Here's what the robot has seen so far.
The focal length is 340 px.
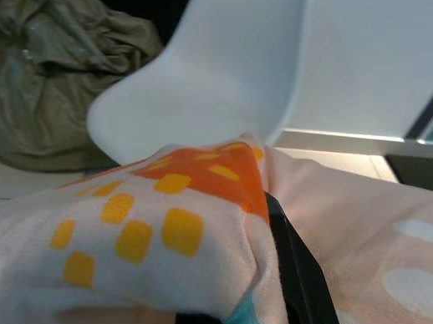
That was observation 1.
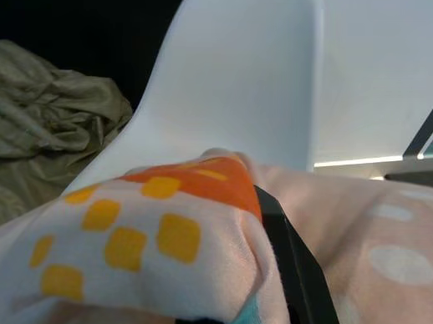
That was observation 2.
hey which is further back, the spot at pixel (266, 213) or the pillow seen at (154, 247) The spot at pixel (266, 213).
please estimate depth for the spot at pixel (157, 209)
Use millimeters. 65 mm.
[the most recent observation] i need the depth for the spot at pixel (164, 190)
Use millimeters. 70 mm.
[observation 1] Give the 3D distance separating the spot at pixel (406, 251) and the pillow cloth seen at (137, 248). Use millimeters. 77 mm.
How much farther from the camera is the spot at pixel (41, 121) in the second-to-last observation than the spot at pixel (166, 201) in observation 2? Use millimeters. 917 mm.
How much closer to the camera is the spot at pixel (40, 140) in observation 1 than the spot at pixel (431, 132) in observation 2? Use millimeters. 201 mm.
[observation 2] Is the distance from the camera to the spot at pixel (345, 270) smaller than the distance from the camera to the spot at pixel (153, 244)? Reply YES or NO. NO.
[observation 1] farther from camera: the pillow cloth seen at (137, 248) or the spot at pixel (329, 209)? The spot at pixel (329, 209).
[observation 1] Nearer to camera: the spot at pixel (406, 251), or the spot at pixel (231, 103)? The spot at pixel (406, 251).
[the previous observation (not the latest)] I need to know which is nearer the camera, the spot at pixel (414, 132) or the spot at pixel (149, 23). The spot at pixel (149, 23).
